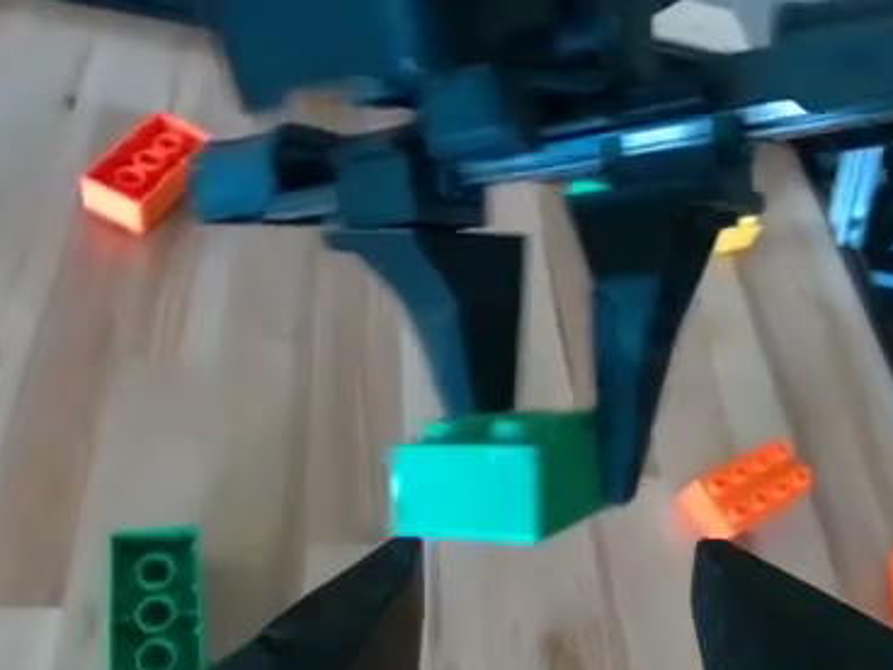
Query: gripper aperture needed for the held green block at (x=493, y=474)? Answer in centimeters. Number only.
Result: 3.1
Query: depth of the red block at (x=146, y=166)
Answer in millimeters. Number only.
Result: 398
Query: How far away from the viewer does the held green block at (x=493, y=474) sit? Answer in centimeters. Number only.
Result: 17.7
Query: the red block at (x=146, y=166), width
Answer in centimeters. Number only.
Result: 4.0
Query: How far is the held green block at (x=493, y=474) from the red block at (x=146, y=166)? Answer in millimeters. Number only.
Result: 320
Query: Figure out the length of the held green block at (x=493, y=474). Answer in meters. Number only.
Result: 0.054
